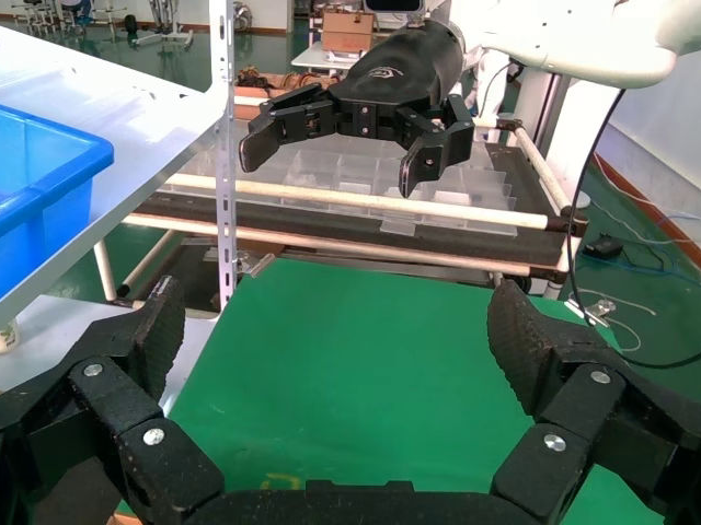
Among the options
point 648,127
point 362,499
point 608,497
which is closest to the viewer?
point 362,499

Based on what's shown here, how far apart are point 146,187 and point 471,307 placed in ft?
1.739

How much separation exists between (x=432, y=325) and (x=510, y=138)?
95.5 cm

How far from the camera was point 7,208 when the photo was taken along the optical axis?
9.86 inches

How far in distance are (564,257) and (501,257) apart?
4.73 inches

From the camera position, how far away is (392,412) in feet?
1.897

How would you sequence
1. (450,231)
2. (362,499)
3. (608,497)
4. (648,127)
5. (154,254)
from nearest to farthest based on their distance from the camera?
1. (362,499)
2. (608,497)
3. (450,231)
4. (154,254)
5. (648,127)

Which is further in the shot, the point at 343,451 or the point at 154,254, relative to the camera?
the point at 154,254

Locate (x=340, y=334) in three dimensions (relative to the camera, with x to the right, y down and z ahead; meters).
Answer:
(-0.016, 0.103, 0.684)

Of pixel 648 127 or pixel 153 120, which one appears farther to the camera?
pixel 648 127

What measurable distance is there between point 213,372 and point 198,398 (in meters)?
0.044

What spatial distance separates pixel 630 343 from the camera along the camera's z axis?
2.023 meters

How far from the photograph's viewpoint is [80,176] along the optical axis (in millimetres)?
308

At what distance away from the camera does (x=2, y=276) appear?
0.881 ft

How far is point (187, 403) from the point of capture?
55.6 cm

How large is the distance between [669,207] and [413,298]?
2.651m

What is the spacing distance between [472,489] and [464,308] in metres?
0.311

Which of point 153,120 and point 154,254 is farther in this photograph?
point 154,254

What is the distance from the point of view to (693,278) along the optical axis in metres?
2.479

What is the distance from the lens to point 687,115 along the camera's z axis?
9.102 feet

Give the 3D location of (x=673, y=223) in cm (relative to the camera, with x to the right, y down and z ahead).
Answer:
(176.7, -21.3, 275.2)

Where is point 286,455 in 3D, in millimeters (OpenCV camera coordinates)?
(-70, 211, 512)

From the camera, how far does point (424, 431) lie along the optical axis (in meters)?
0.562
